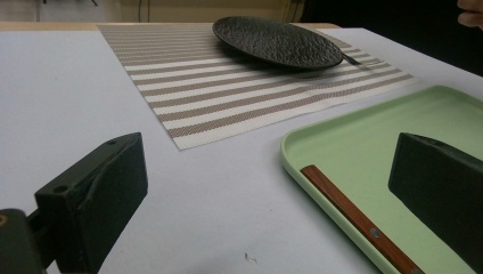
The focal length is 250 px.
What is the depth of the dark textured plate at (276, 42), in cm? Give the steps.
True size ≈ 20.4 cm
Edges: (214, 25), (342, 60)
Size in pixels = √((342 - 214)² + (60 - 25)²) = 133 px
Depth = focal length × true size / size in pixels = 250 × 20.4 / 133 = 38.3 cm
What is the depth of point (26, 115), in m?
0.193
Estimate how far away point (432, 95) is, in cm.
37.4
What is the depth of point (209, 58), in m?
0.338
